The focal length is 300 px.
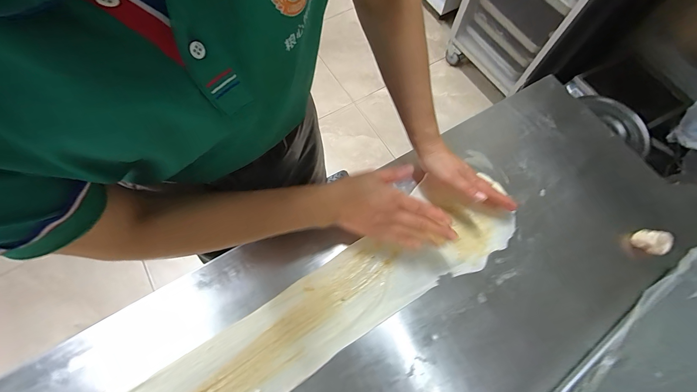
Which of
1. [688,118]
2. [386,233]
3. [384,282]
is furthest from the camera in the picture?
[688,118]

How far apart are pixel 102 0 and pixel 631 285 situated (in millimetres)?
636

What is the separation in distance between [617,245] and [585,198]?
0.277 ft

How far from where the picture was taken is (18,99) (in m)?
0.138

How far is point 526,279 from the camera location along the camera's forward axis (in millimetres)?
442

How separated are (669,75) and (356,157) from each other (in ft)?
4.659

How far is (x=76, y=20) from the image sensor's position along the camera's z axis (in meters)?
0.145

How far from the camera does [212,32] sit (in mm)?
177

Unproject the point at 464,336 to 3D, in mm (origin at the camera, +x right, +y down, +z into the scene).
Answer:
(162, 196, 416)

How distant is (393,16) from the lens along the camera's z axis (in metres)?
0.356

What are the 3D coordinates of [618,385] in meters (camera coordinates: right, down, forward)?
(0.359, 0.253, 0.398)

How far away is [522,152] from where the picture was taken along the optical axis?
0.519 meters

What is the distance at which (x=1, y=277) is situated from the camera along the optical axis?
126.4cm

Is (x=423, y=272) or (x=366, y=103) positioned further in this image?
(x=366, y=103)

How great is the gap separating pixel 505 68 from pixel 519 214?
124.1cm

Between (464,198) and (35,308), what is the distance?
5.620 ft

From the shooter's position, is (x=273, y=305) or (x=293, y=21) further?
(x=273, y=305)

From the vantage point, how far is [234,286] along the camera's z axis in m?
0.434

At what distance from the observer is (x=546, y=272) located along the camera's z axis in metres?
0.447

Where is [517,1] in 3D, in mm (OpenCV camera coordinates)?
(707, -813, 1251)

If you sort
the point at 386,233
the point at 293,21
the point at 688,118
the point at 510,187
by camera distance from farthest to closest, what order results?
the point at 688,118, the point at 510,187, the point at 386,233, the point at 293,21

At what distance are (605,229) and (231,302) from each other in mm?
591
